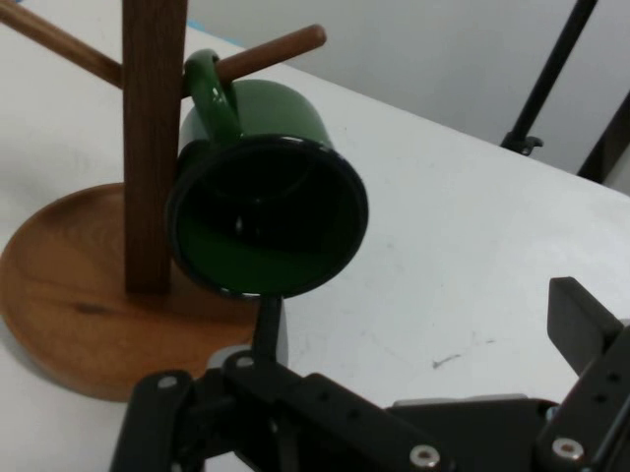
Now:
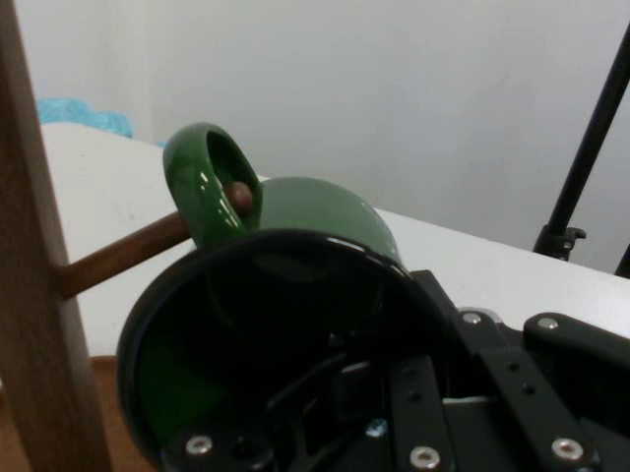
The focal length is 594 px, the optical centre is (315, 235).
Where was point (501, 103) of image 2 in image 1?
[484, 20]
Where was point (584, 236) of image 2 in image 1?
[541, 145]
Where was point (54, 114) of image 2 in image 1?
out of view
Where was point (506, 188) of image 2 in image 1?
[478, 103]
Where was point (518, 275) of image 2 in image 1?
[480, 161]
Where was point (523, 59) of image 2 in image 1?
out of view
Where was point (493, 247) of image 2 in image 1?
[463, 138]
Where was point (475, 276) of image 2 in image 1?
[445, 159]
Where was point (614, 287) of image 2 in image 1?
[558, 178]
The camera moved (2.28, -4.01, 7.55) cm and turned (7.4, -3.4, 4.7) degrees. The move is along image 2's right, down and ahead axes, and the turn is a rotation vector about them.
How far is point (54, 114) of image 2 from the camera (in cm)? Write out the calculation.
Same point in image 1: out of view, so can't triangulate
Depth by eye ≈ 69.4 cm
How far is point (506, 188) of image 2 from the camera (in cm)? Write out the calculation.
Same point in image 1: (478, 103)
Lens distortion: small
Corrected for the turn = (478, 103) rotated by (-7.4, 3.4, -4.7) degrees = (504, 166)
Disparity in y = 166 - 188 = -22 px
Pixels from centre = 166 - 235 = -69 px
Depth = (focal length × move down - pixels from centre × move ahead) / disparity = (594 × (-4.01) - (-69) × 7.55) / (-22) = (-2381.94 - (-520.95)) / (-22) = -1860.99 / (-22) = 84.6 cm
